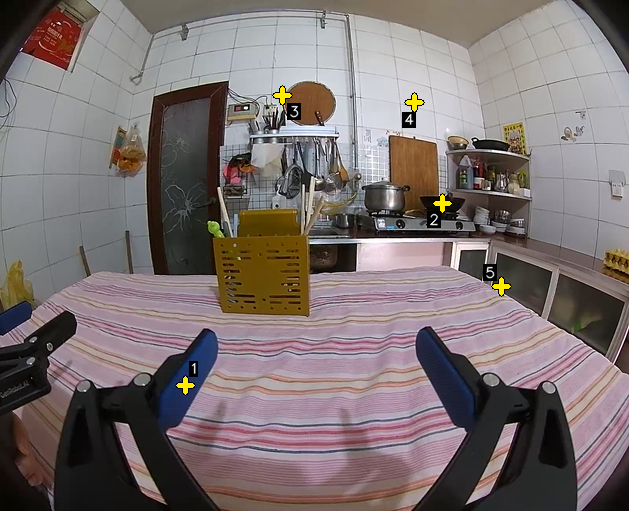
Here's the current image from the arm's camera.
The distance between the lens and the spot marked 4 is 1.56 meters.
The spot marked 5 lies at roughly 1.19 meters from the camera.
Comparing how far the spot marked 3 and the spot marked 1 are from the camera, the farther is the spot marked 3.
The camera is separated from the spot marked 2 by 1.34 meters.
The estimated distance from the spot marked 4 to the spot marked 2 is 0.95 meters.
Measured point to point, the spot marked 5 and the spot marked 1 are 1.66 meters apart.
